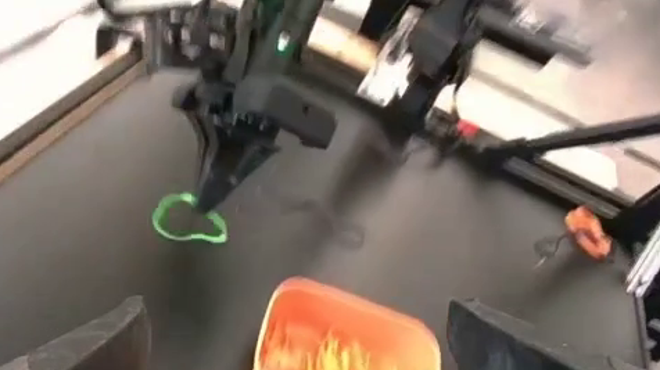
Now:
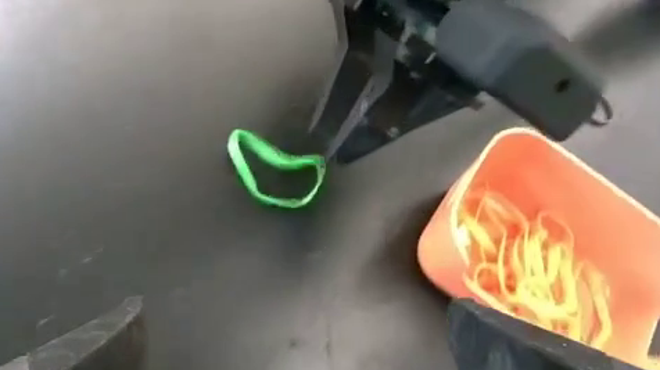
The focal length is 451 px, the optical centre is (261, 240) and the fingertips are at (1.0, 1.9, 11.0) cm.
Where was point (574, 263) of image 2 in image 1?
[363, 357]
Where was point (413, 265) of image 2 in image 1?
out of view
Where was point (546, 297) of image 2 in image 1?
out of view
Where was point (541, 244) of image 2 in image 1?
[334, 352]
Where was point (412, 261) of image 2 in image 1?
out of view
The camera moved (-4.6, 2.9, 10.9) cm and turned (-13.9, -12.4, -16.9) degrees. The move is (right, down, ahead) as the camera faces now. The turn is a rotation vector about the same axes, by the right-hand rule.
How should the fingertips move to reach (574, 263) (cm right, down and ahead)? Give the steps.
In image 1: (363, 357)
Lens distortion: small
With the camera's turn undone = (363, 357) rotated by (13.9, 12.4, 16.9) degrees = (440, 290)
Disparity in x = 440 - 574 = -134 px
Pixels from centre = 440 - 261 = 179 px
Depth = (focal length * move right - pixels from centre * move ahead) / disparity = (451 * (-4.6) - 179 * 10.9) / (-134) = (-2074.6 - 1951.1) / (-134) = -4025.7 / (-134) = 30.0 cm
Right of the camera ≈ 21.1 cm
Down from the camera ≈ 1.6 cm
Offset = (right, down, depth) - fingertips = (21.1, 1.6, 30.0) - (1.0, 1.9, 11.0) = (20.1, -0.3, 19.0) cm
Between the fingers? no
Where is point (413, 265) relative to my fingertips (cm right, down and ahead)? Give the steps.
In image 1: out of view, so can't triangulate
Depth by eye ≈ 28.5 cm
Right of the camera = (x - centre x) * depth / focal length = (413 - 261) * 28.5 / 451 = 9.6 cm
Down from the camera = (y - centre y) * depth / focal length = (265 - 240) * 28.5 / 451 = 1.6 cm
Offset = (right, down, depth) - fingertips = (9.6, 1.6, 28.5) - (1.0, 1.9, 11.0) = (8.6, -0.3, 17.5) cm
Between the fingers? no
